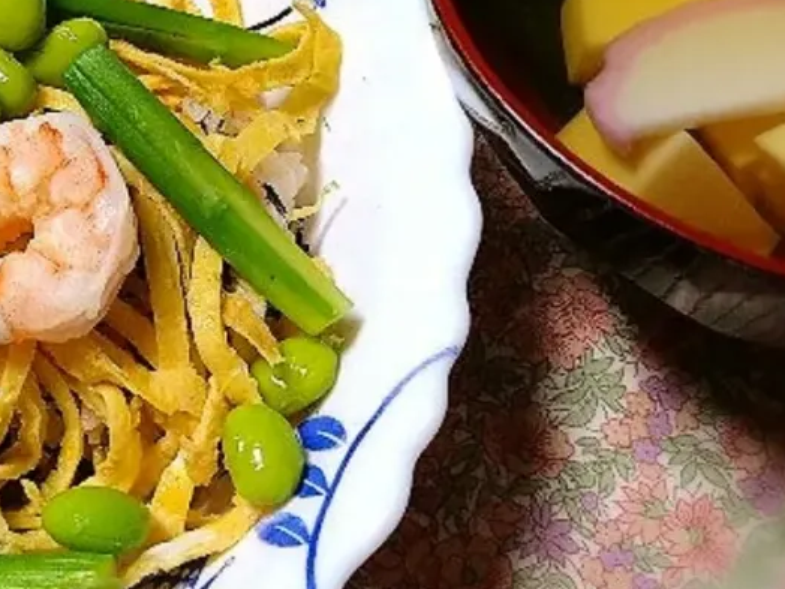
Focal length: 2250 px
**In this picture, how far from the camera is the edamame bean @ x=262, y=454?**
Roughly 29.6 cm

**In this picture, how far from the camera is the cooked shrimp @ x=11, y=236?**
Roughly 30.7 cm

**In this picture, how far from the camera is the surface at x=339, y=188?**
Roughly 33.0 cm

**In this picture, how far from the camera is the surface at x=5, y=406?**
Roughly 30.5 cm

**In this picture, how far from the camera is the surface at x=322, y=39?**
Roughly 33.4 cm

